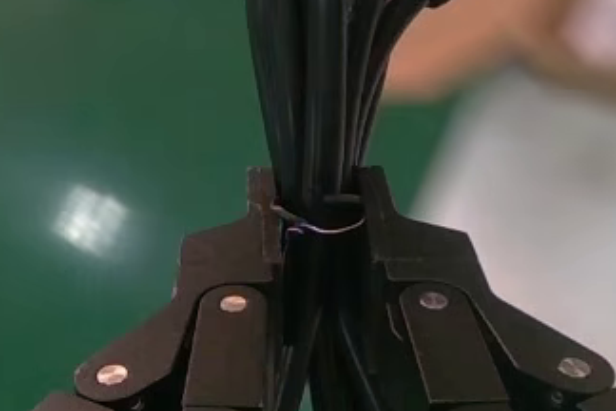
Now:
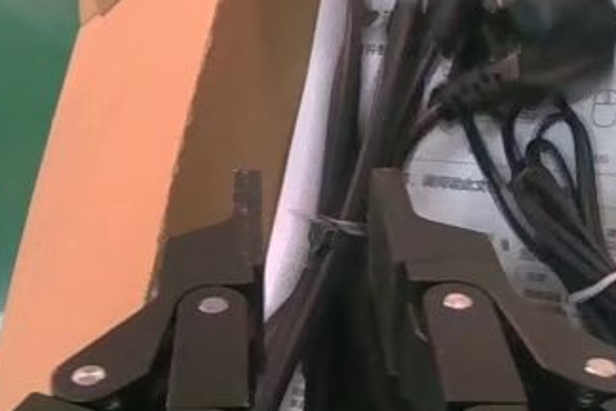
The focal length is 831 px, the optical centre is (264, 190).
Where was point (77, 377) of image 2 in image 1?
on the gripper
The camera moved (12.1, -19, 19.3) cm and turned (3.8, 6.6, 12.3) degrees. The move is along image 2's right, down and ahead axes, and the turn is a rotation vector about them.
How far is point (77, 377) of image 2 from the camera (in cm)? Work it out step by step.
Same point in image 1: it moves with the camera, so can't triangulate
Estimated depth ≈ 10.8 cm
